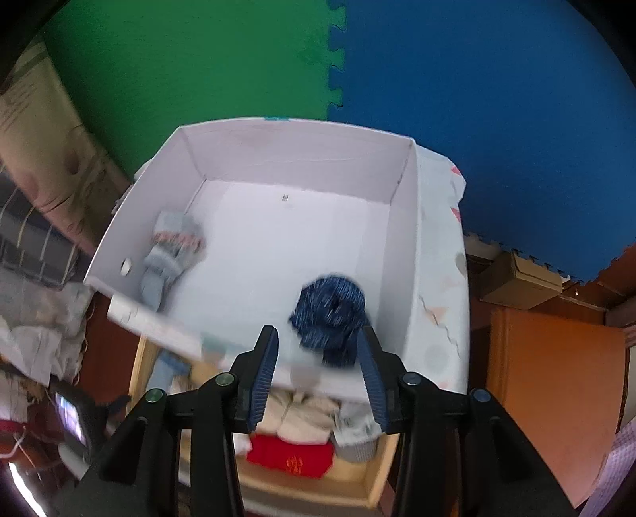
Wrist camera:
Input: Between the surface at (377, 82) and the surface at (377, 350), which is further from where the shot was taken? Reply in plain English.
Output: The surface at (377, 82), by depth.
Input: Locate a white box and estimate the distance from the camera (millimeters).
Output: (294, 167), 289 mm
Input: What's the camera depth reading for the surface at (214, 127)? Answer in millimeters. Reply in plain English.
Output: The surface at (214, 127) sits about 243 mm away.
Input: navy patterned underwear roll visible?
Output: Yes.
